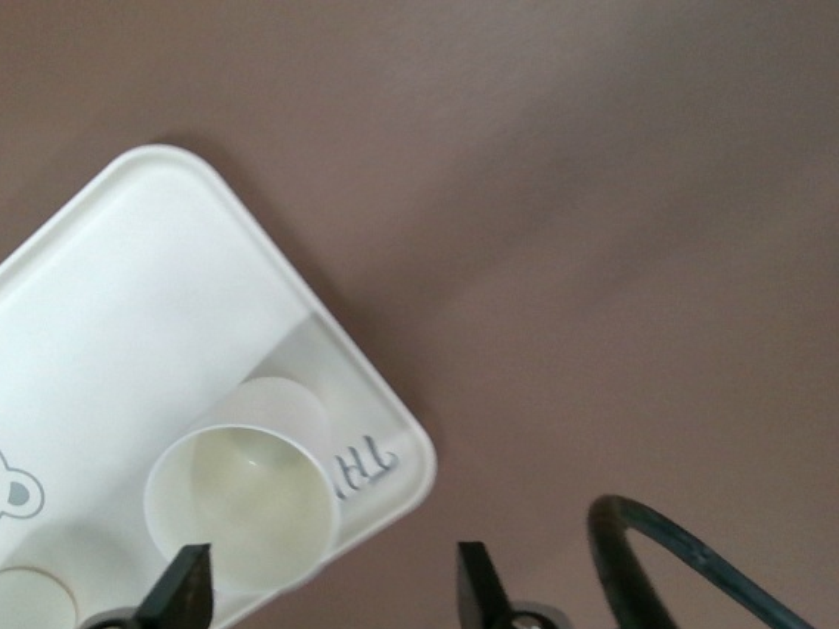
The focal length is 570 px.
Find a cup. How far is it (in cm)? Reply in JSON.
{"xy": [244, 486], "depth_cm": 29.9}
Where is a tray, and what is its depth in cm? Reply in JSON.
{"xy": [152, 298], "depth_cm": 28.0}
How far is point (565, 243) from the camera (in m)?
0.28
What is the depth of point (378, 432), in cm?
30.0
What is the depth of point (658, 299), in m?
0.28
